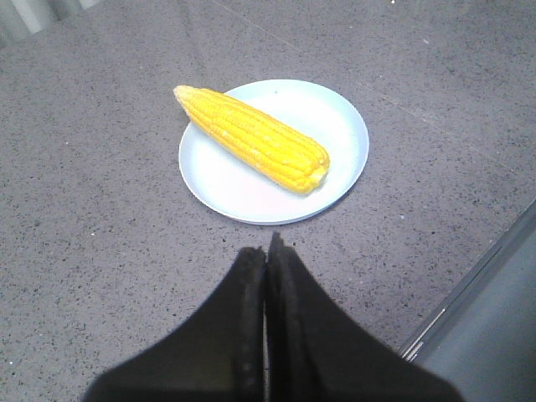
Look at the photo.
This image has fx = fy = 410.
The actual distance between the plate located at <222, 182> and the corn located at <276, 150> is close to 7 cm.
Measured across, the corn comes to 5 cm.
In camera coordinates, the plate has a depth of 39 cm.
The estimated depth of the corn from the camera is 36 cm.
